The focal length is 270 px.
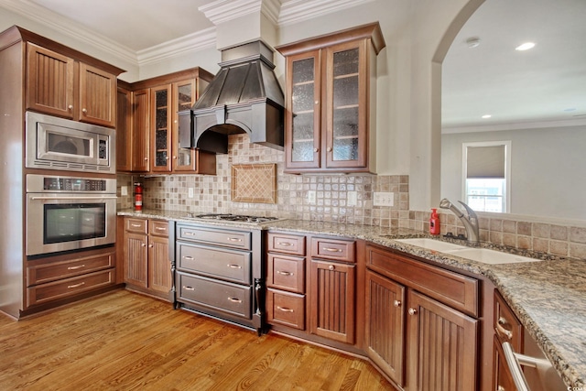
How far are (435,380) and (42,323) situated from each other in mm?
3101

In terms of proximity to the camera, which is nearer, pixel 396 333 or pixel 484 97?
pixel 396 333

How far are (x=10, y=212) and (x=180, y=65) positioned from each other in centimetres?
240

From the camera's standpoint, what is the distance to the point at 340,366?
6.19ft

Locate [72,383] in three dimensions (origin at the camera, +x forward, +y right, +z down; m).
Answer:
(1.69, -1.36, 1.16)

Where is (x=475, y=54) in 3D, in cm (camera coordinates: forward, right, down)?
(315, 211, -163)

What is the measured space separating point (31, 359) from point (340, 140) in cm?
274

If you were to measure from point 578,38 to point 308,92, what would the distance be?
9.55 ft

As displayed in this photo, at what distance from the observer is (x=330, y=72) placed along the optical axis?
7.29 ft

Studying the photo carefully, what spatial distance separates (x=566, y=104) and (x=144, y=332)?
725 centimetres

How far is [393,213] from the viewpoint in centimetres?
233

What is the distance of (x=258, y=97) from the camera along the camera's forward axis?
236 centimetres

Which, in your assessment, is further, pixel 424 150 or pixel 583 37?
pixel 583 37

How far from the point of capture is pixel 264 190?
2.92 metres

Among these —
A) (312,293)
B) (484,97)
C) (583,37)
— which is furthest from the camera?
(484,97)

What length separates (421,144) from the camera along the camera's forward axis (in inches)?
85.4

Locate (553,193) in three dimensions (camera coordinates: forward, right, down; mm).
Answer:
(5730, 5459, -38)

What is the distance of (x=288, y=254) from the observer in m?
2.17

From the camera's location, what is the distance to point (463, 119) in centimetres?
598

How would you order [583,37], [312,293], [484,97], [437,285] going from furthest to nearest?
[484,97]
[583,37]
[312,293]
[437,285]

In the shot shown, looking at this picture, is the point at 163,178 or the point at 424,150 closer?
the point at 424,150

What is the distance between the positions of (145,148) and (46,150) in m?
0.95

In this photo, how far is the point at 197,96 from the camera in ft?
9.70
